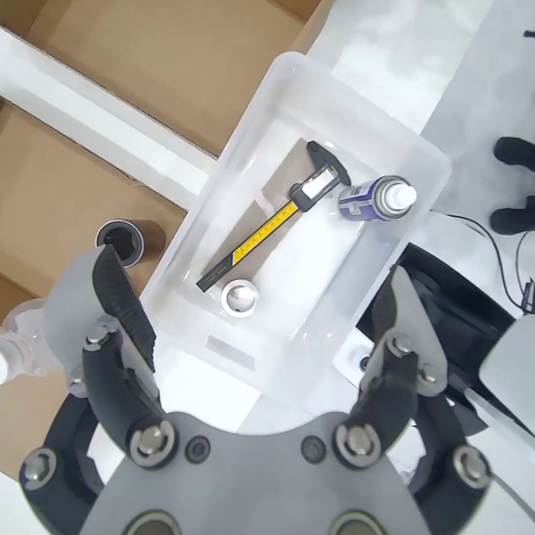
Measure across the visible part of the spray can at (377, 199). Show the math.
Physical size: about 3.9 cm
Edge pixels: (377, 179), (378, 219)
Size in the image = sqrt((378 - 377)^2 + (219 - 179)^2) = 40 px
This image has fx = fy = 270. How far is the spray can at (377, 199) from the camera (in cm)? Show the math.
Distance = focal length * physical size / size in the image = 270 * 3.9 / 40 = 26.3 cm
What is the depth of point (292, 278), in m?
0.36
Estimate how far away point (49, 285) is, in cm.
34.6
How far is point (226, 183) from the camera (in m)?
0.34
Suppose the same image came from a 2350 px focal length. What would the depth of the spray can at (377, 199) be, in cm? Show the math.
Distance = focal length * physical size / size in the image = 2350 * 3.9 / 40 = 229.1 cm
